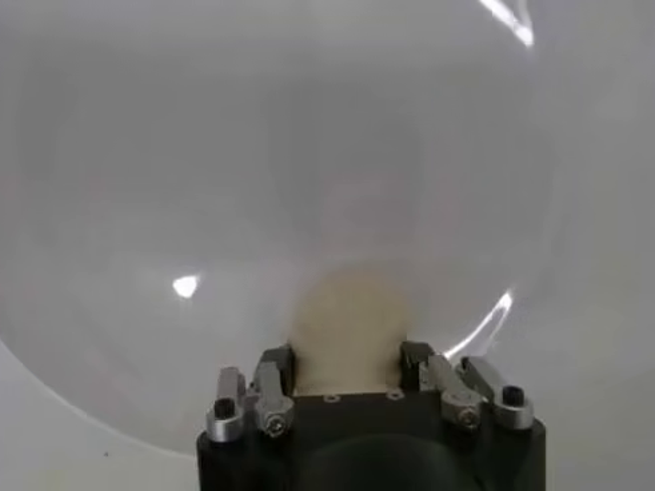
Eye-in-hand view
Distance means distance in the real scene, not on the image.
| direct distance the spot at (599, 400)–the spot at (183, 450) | 10.7 inches |
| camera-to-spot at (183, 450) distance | 9.1 inches |
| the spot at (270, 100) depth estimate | 8.9 inches |
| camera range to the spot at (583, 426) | 11.7 inches |
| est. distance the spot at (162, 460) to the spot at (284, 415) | 5.1 inches |
